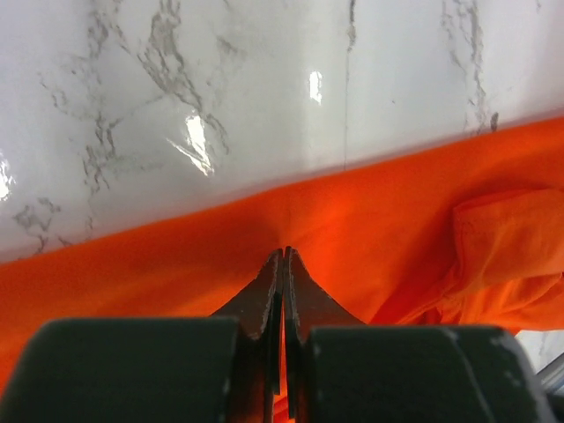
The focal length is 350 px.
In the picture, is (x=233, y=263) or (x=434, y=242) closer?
(x=233, y=263)

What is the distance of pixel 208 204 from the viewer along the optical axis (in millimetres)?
134

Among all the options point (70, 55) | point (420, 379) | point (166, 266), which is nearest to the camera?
point (420, 379)

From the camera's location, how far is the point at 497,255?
0.211 m

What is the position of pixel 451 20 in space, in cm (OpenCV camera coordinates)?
(7.6, -8.9, 15.8)

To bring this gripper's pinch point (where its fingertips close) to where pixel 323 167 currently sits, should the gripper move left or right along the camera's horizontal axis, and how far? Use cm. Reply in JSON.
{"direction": "right", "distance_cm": 1.8}

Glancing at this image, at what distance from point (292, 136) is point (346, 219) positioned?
0.165 feet

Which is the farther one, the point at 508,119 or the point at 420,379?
the point at 508,119

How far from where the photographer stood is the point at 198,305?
0.139 m

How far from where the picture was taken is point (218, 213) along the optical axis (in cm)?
13.4

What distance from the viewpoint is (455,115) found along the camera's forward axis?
18.5 centimetres

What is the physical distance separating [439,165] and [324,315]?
139 millimetres

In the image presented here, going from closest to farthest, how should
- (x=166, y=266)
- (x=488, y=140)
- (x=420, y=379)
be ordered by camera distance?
(x=420, y=379)
(x=166, y=266)
(x=488, y=140)

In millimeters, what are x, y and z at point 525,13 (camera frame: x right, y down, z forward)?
(127, -106, 181)

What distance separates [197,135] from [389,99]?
0.090m

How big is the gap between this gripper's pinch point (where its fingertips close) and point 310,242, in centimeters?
1.6

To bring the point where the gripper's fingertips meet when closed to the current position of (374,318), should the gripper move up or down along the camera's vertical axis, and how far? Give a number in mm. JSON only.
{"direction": "down", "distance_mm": 44}

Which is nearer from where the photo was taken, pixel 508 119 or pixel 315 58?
pixel 315 58

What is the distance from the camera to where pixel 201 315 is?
0.142m

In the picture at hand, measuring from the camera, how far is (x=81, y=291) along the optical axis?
11.4cm

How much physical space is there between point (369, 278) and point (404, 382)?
0.536ft

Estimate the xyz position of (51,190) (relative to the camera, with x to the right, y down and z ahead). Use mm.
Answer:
(-73, -7, 106)

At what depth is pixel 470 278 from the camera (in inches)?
8.07

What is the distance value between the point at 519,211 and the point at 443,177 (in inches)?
2.45

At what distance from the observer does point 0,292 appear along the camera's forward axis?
104 millimetres

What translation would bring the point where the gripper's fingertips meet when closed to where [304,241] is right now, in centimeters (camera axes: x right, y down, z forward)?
(1.0, -0.6, 0.7)

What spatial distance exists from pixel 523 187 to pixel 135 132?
0.232 m
